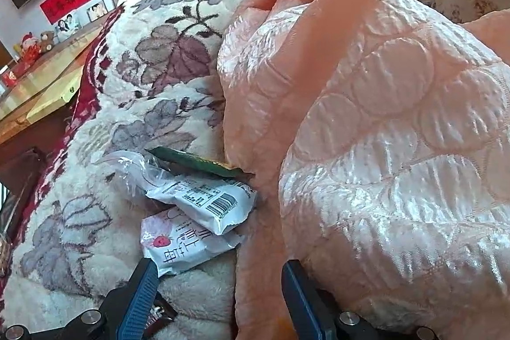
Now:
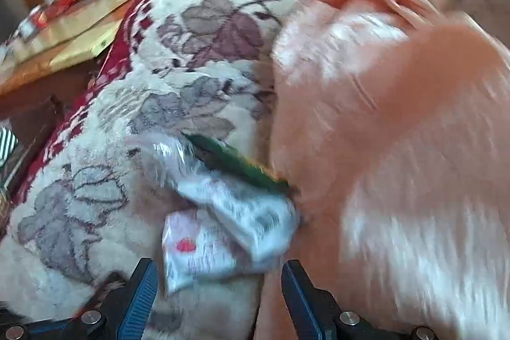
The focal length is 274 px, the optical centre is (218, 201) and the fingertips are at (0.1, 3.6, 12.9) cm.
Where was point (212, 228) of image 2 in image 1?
[182, 223]
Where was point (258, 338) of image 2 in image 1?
[239, 313]
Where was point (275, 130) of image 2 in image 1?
[225, 130]
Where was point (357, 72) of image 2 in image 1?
[270, 58]
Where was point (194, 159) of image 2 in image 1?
[159, 168]
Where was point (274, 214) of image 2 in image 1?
[231, 198]
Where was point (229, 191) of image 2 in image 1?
[190, 187]
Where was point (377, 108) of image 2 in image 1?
[294, 83]
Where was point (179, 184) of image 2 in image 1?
[147, 190]
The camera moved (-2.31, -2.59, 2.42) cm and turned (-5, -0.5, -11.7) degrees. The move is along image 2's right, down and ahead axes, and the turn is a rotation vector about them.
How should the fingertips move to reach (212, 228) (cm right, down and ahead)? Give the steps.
In image 1: (182, 223)
Lens distortion: small
Without the rotation = (182, 223) rotated by (5, 0.5, 11.7) degrees = (183, 192)
Disparity in y = 192 - 228 = -36 px
Pixels from centre = 192 - 201 = -9 px
Depth = (focal length * move down - pixels from centre * move ahead) / disparity = (274 * (-2.59) - (-9) * 2.42) / (-36) = (-709.66 - (-21.78)) / (-36) = -687.88 / (-36) = 19.1 cm
Right of the camera = (x - centre x) * depth / focal length = (212 - 218) * 19.1 / 274 = -0.4 cm
Down from the camera = (y - centre y) * depth / focal length = (228 - 201) * 19.1 / 274 = 1.9 cm
From the fingertips = (right, down, depth) - fingertips = (-0.4, 1.9, 19.1) - (0.1, 3.6, 12.9) = (-0.5, -1.7, 6.2) cm
Between the fingers? no
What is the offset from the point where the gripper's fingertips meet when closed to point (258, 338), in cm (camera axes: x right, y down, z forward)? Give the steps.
In image 1: (239, 313)
Lens distortion: too large to triangulate
Depth ~ 15.5 cm
Right of the camera ~ 2.5 cm
Down from the camera ~ 8.7 cm
From the fingertips = (right, down, depth) - fingertips = (2.5, 8.7, 15.5) - (0.1, 3.6, 12.9) = (2.4, 5.1, 2.6) cm
Between the fingers? no
